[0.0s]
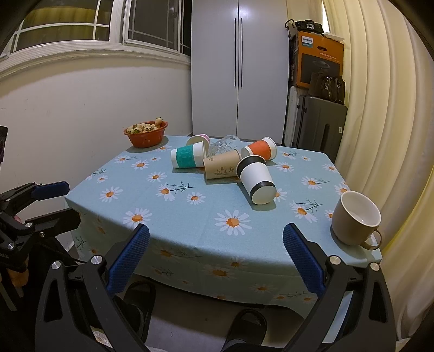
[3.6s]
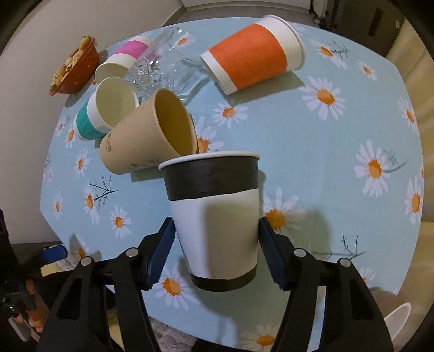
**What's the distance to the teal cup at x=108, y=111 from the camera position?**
14.5 centimetres.

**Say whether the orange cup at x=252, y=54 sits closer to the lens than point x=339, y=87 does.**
Yes.

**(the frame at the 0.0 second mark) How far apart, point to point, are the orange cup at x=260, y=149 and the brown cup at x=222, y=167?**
14.6 centimetres.

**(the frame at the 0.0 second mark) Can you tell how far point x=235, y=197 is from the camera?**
35.6 centimetres.

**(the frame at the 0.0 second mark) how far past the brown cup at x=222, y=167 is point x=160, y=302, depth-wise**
8.3 centimetres.

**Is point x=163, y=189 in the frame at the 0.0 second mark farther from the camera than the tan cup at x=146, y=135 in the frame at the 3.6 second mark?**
Yes.

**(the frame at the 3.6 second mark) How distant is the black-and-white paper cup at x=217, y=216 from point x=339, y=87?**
20.8 centimetres.

